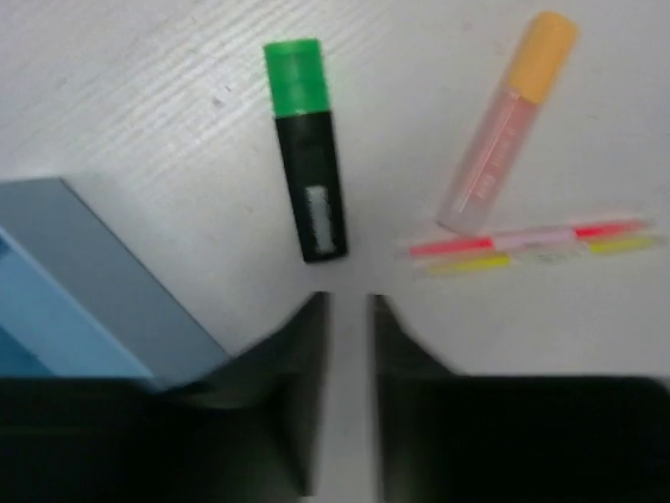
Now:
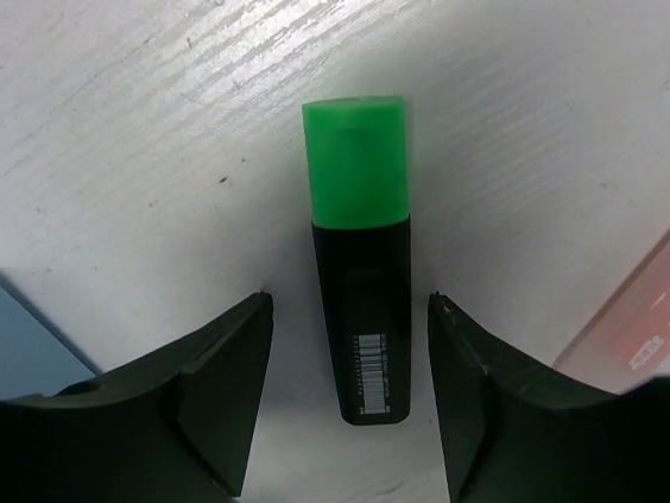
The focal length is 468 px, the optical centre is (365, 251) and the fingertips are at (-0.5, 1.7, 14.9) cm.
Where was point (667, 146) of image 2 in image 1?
[471, 66]
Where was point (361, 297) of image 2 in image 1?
[307, 159]
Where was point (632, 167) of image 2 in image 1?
[455, 79]
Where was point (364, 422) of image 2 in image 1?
[319, 259]
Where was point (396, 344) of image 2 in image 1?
[333, 193]
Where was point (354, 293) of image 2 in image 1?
[302, 156]
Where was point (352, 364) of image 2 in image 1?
[306, 210]
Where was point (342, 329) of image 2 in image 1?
[297, 183]
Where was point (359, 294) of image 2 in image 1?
[306, 157]
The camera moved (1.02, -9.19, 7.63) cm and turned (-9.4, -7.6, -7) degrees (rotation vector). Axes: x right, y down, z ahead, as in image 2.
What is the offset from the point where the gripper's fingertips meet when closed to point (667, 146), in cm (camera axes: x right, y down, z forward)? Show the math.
Match in image 1: (471, 66)
Lens distortion: small
Without the rotation = (471, 66) rotated by (9.4, 7.6, 7) degrees = (581, -20)
Shift in y = -20 - 146 = -166 px
Pixels from centre = -20 - 251 = -271 px
Depth = (focal length · move down - pixels from centre · move ahead) / shift = (468 · (-9.19) - (-271) · 7.63) / (-166) = (-4300.92 - (-2067.73)) / (-166) = -2233.19 / (-166) = 13.5 cm
Right of the camera ≈ 8.9 cm
Down from the camera ≈ -3.0 cm
From the fingertips = (right, down, depth) - fingertips = (8.9, -3.0, 13.5) - (-0.5, 1.7, 14.9) = (9.4, -4.7, -1.4) cm
Between the fingers? no
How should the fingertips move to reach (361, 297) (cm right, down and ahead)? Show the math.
Match in image 1: (307, 159)
Lens distortion: small
Without the rotation = (307, 159) rotated by (9.4, 7.6, 7) degrees = (385, 74)
Shift in y = 74 - 297 = -223 px
Pixels from centre = 74 - 251 = -177 px
Depth = (focal length · move down - pixels from centre · move ahead) / shift = (468 · (-9.19) - (-177) · 7.63) / (-223) = (-4300.92 - (-1350.51)) / (-223) = -2950.41 / (-223) = 13.2 cm
Right of the camera = (x - centre x) · depth / focal length = (361 - 365) · 13.2 / 468 = -0.1 cm
Down from the camera = (y - centre y) · depth / focal length = (297 - 251) · 13.2 / 468 = 1.3 cm
From the fingertips = (right, down, depth) - fingertips = (-0.1, 1.3, 13.2) - (-0.5, 1.7, 14.9) = (0.4, -0.4, -1.7) cm
Between the fingers? maybe
